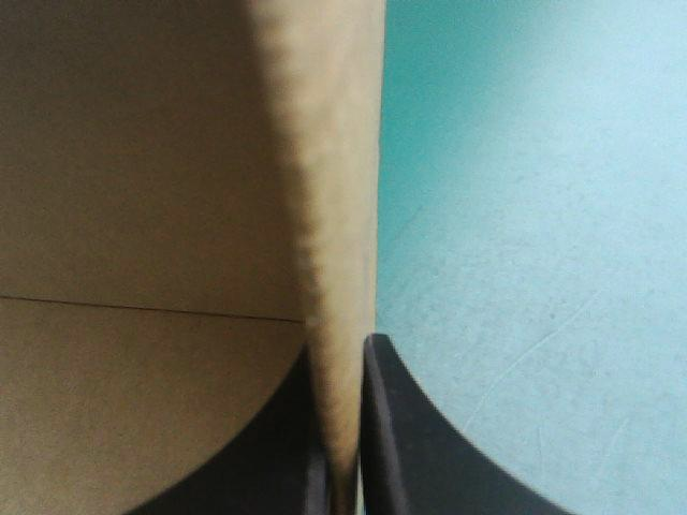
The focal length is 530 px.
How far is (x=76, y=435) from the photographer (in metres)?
0.20

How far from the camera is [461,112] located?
1.015 feet

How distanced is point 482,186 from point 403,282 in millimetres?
73

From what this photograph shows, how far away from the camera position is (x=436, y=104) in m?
0.31

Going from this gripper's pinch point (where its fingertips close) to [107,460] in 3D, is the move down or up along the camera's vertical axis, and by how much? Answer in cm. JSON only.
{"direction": "down", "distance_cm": 4.9}

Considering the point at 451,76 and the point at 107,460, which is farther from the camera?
the point at 451,76

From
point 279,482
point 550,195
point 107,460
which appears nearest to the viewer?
point 279,482

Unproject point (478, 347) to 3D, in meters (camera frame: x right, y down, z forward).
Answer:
(0.060, 0.050, 0.234)

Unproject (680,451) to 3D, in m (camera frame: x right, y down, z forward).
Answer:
(0.131, 0.085, 0.207)

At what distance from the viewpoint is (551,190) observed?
0.910ft

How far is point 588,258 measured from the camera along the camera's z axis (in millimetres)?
255

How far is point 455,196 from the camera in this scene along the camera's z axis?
0.28 metres

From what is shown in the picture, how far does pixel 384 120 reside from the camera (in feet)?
1.01

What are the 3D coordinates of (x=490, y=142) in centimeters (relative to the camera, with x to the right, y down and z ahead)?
(8.2, -5.1, 29.7)

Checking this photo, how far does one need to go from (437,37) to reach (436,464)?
0.32 meters

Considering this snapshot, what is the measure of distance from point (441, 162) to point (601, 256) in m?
0.09

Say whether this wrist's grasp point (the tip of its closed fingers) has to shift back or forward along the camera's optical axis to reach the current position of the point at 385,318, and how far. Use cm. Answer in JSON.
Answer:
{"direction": "forward", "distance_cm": 12.0}

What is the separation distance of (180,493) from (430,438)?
0.04 m

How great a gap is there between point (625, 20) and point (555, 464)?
0.28 metres

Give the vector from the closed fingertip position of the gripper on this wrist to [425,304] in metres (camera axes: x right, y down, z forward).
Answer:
(0.037, 0.001, 0.123)

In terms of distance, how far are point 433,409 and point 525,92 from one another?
27.2 cm

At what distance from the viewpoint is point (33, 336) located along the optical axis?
0.21m

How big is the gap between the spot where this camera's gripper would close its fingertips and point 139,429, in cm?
11.2

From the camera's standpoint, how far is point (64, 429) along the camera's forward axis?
0.643 feet

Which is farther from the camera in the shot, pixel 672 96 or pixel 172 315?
pixel 672 96

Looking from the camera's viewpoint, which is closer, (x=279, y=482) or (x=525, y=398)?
(x=279, y=482)

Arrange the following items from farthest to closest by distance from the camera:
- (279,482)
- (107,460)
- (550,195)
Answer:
(550,195) > (107,460) > (279,482)
